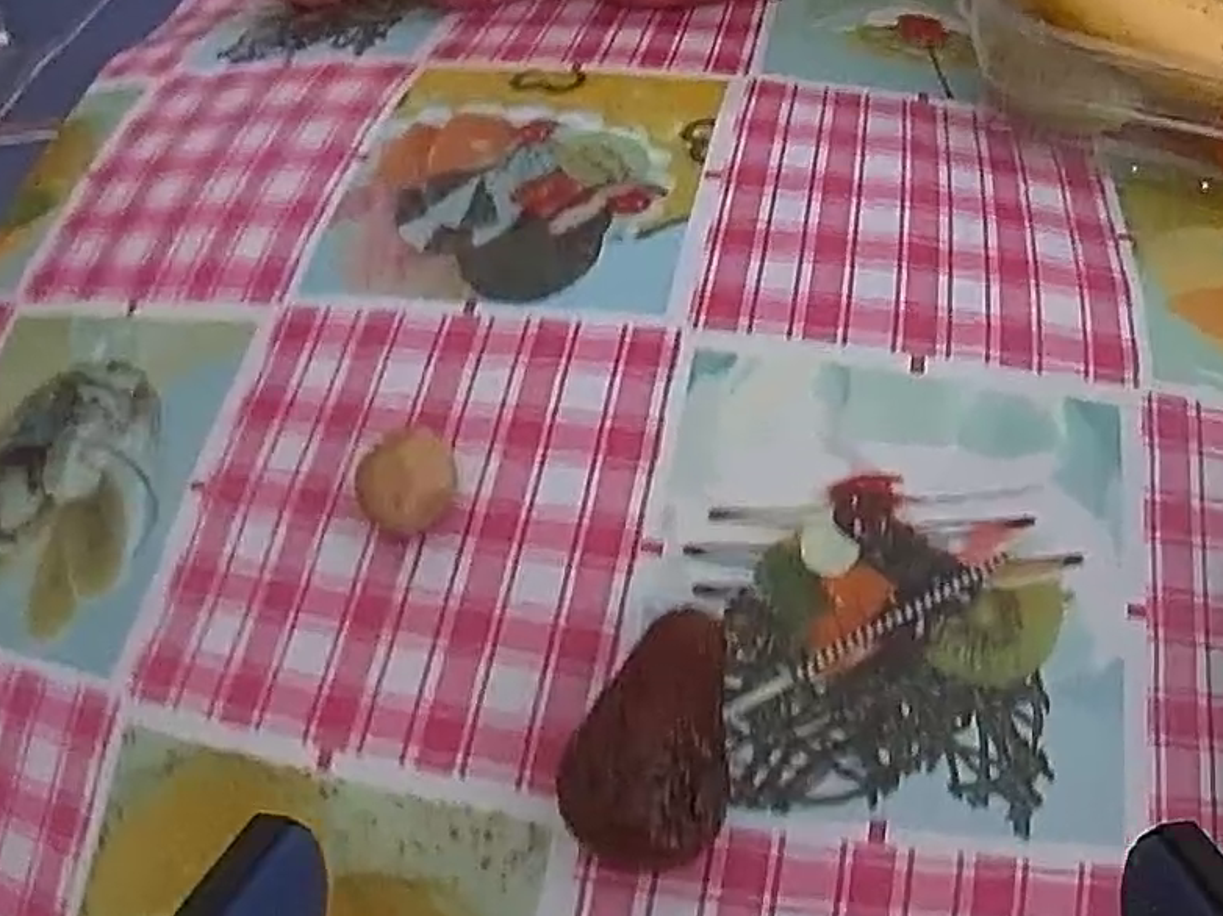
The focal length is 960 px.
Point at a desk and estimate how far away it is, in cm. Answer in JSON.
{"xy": [854, 255], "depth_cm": 26.1}
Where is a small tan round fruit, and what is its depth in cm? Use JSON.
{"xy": [404, 480], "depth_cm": 21.5}
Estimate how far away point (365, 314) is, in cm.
26.0
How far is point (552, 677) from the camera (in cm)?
21.3
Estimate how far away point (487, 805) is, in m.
0.20
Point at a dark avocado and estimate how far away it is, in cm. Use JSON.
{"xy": [651, 768], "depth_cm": 17.6}
